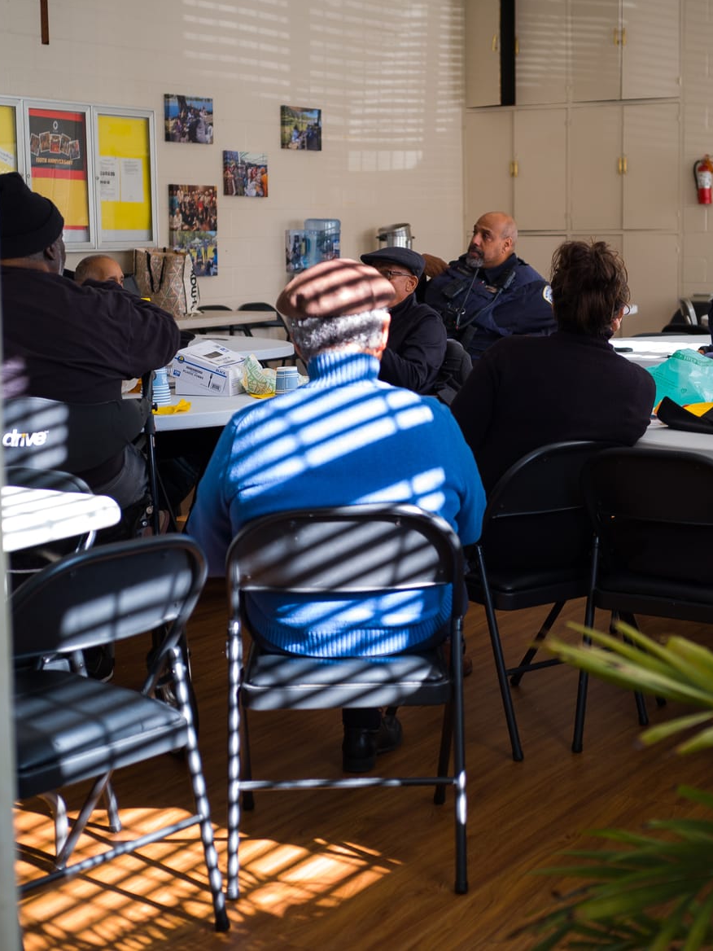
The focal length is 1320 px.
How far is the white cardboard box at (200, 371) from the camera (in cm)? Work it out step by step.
Opposite edges: (167, 368), (242, 368)
True span ≈ 24.8 cm
Span in the image = 242 − 167 = 75 px
Distance = focal length × true span / span in the image = 1320 × 24.8 / 75 = 436.5 cm
